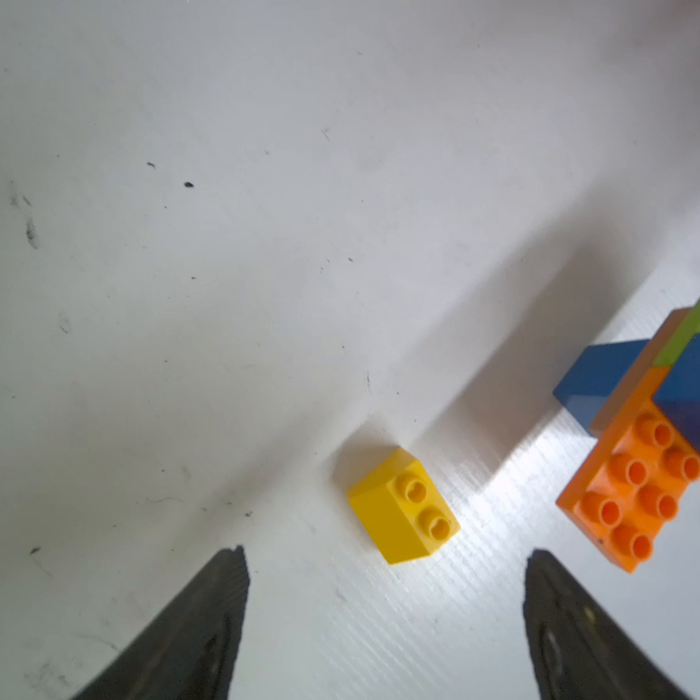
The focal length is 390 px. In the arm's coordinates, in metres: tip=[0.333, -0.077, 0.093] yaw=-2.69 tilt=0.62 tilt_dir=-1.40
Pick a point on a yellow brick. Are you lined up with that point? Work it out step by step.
Yellow brick: pixel (396, 501)
Where the gripper would land if it went straight down: (356, 501)
Gap right in the picture ≈ 0.013 m
Gap up in the picture ≈ 0.002 m
Picture right, in the arm's axes = (cos(yaw), sin(yaw)) = (cos(-2.69), sin(-2.69)) = (-0.900, -0.436)
Picture up, in the arm's axes = (-sin(yaw), cos(yaw)) = (0.436, -0.900)
Move = gap right · picture right + gap up · picture up = 0.013 · (-0.900, -0.436) + 0.002 · (0.436, -0.900) = (-0.011, -0.007) m
Target = tip + move = (0.333, -0.077) + (-0.011, -0.007) = (0.322, -0.084) m
Length of the move = √((-0.011)² + (-0.007)²) = 0.013 m
Lined up (within 0.02 m)? 0.013 < 0.02, so yes
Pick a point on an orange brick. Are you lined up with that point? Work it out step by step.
Orange brick: pixel (622, 494)
Where the gripper would land if it went straight down: (356, 501)
Gap right in the picture ≈ 0.087 m
Gap up in the picture ≈ 0.007 m
Picture right, in the arm's axes = (cos(yaw), sin(yaw)) = (cos(-2.69), sin(-2.69)) = (-0.900, -0.436)
Picture up, in the arm's axes = (-sin(yaw), cos(yaw)) = (0.436, -0.900)
Move = gap right · picture right + gap up · picture up = 0.087 · (-0.900, -0.436) + 0.007 · (0.436, -0.900) = (-0.075, -0.044) m
Target = tip + move = (0.333, -0.077) + (-0.075, -0.044) = (0.258, -0.121) m
Length of the move = √((-0.075)² + (-0.044)²) = 0.087 m
Lined up (within 0.02 m)? 0.087 ≥ 0.02, so no
